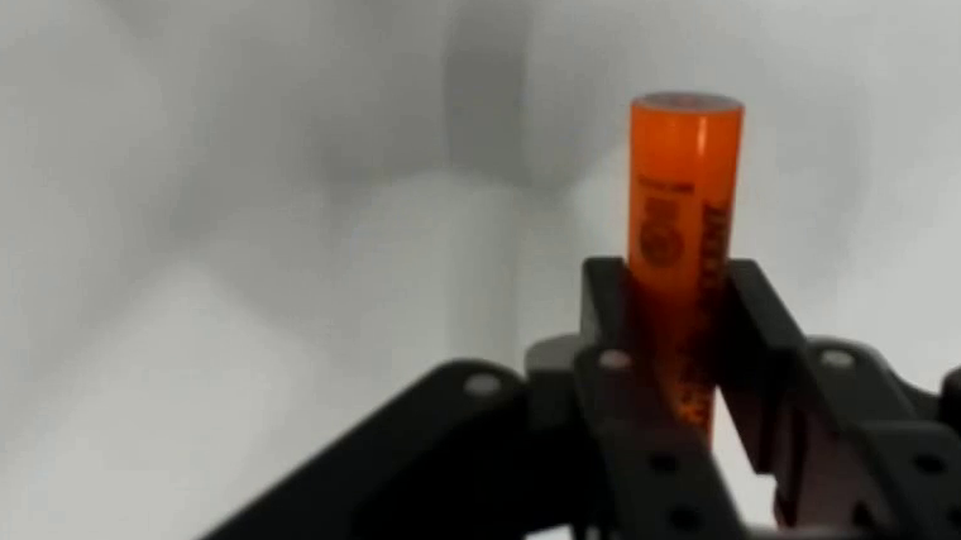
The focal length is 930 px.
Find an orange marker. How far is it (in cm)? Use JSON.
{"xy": [682, 187], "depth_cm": 15.3}
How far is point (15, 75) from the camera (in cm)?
20.3
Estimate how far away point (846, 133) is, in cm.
23.7
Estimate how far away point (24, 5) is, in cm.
19.8
